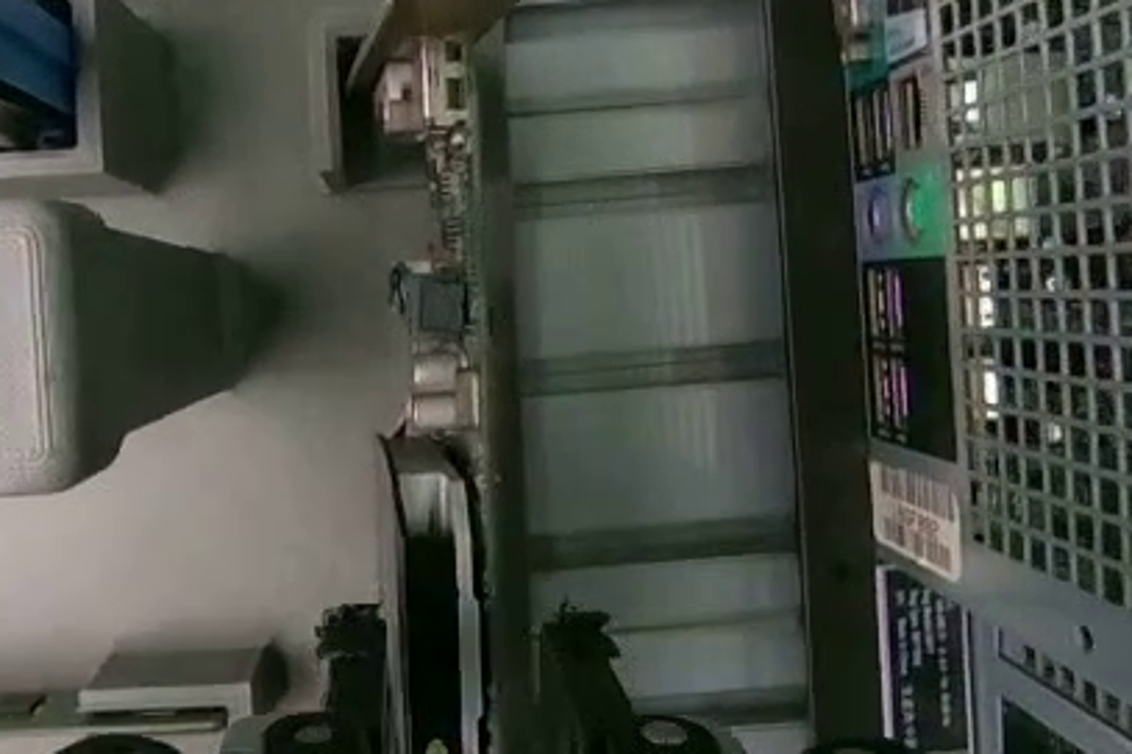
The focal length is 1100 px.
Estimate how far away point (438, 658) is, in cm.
16.9
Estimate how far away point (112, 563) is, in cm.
24.4
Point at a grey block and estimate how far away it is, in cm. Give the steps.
Position in the image: (237, 683)
Edges: (81, 689), (281, 681)
Apparent size = √((281 − 81)² + (689 − 681)²) = 200 px
Actual size ≈ 4.2 cm
Distance from the camera = focal length × actual size / apparent size = 1100 × 4.2 / 200 = 23.1 cm
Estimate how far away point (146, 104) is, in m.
0.227
